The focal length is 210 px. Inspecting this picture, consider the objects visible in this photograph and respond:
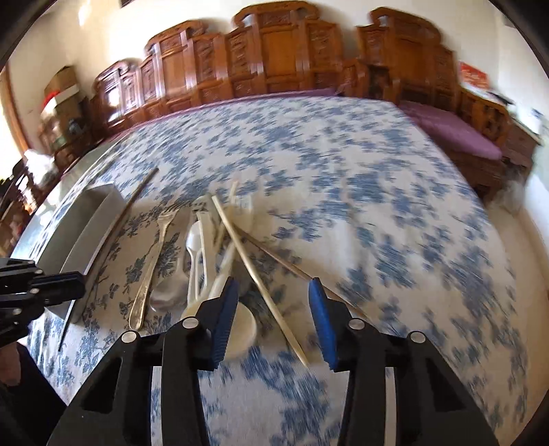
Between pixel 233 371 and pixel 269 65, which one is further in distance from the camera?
pixel 269 65

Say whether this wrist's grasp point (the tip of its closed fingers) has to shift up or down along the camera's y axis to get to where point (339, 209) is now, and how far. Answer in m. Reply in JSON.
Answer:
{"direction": "up", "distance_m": 0.060}

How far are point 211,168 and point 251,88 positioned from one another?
1056 mm

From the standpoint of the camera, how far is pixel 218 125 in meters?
0.455

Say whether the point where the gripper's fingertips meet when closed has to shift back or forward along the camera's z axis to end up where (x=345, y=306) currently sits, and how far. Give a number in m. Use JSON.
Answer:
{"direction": "back", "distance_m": 0.038}

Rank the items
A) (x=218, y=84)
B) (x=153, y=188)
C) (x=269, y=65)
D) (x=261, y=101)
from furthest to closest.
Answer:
(x=218, y=84) → (x=269, y=65) → (x=261, y=101) → (x=153, y=188)

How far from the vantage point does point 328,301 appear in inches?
3.74

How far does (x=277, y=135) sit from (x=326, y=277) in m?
0.296

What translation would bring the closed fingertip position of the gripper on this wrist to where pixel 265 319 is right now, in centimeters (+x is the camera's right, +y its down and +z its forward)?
(-0.7, 3.3, 2.7)

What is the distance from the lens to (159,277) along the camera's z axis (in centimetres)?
19.3

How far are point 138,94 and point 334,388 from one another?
6.102 feet

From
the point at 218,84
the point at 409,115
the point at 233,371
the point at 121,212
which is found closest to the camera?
the point at 233,371

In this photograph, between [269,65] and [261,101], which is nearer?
[261,101]

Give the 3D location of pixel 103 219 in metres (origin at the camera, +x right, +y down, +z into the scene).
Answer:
(-0.228, -0.016, 0.216)

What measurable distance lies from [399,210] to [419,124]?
66.7 centimetres

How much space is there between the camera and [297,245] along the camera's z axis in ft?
0.653

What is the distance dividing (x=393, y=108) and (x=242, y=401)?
0.691 m

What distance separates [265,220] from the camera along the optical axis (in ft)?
0.740

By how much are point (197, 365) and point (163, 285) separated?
5.83 inches

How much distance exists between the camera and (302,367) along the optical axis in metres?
0.128

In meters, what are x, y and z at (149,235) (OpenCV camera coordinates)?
(-0.158, 0.005, 0.236)

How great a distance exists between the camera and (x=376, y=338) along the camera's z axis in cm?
6.5

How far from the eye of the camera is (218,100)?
1118mm

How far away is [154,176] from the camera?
336 millimetres

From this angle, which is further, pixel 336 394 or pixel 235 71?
pixel 235 71

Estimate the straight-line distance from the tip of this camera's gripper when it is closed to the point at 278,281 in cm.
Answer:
4.8

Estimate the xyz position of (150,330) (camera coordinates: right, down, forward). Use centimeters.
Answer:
(-11.3, 9.1, 15.5)
